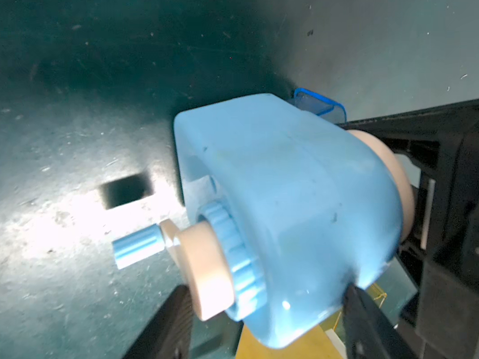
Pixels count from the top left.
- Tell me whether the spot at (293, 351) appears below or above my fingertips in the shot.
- Below.
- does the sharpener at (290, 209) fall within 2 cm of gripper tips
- Nope.
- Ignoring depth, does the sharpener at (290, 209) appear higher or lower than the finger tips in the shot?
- Higher.
